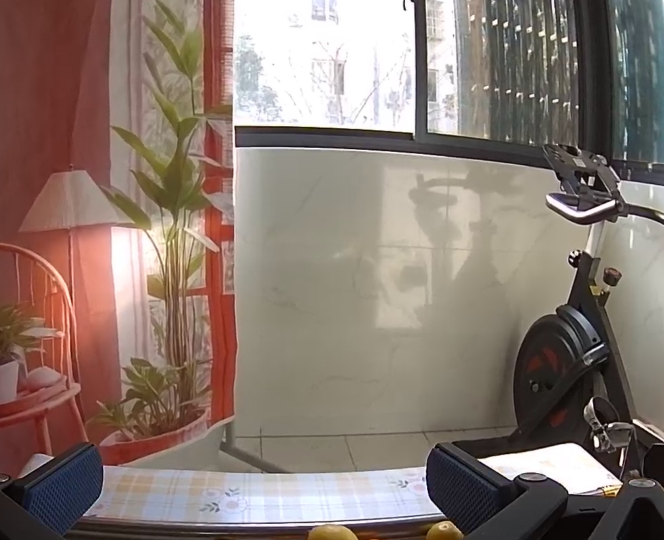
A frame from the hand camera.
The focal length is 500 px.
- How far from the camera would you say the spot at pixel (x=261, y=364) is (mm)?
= 1560
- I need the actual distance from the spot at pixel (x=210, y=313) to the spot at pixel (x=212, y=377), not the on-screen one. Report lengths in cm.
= 17.6
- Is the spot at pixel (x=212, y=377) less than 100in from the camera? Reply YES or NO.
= YES
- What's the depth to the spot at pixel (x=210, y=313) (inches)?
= 48.8
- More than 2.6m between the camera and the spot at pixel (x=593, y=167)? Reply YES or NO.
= NO
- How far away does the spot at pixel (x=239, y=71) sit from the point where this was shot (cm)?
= 153.8
